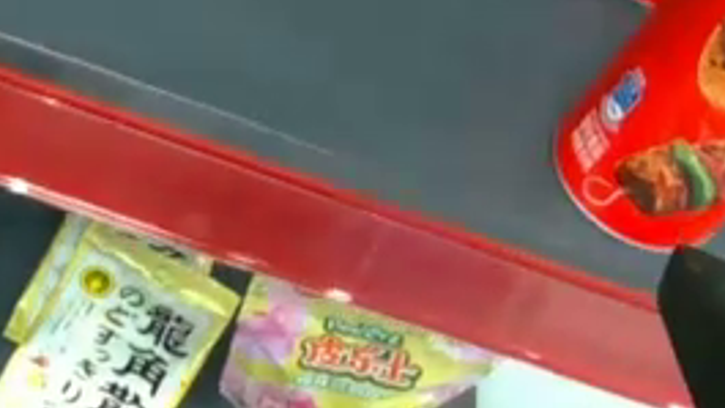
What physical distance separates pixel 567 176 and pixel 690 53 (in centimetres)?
6.5

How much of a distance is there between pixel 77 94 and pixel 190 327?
0.448 metres

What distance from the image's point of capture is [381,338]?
60.5cm

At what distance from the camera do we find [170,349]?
69.6 centimetres

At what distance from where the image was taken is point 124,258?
71.1 centimetres

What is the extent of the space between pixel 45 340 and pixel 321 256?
417mm

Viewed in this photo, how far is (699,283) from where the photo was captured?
0.418 feet

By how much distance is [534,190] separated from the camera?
0.331 metres

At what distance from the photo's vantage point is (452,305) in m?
0.325

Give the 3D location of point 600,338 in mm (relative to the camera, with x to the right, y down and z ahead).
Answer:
(83, 49, 333)

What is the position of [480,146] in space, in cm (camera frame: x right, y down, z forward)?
(4.0, -1.9, 33.5)

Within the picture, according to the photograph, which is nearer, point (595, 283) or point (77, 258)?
point (595, 283)

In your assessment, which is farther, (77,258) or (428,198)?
(77,258)

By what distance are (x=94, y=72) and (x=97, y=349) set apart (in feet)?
1.377

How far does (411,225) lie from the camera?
31.0 centimetres

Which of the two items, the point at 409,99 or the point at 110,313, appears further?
the point at 110,313

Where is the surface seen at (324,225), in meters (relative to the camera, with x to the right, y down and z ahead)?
(-0.014, 0.008, 0.309)

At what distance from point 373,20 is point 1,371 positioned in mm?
448

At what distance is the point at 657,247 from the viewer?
33.4 cm

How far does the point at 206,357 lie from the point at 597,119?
0.479 m

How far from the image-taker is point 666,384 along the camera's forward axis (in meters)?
0.343
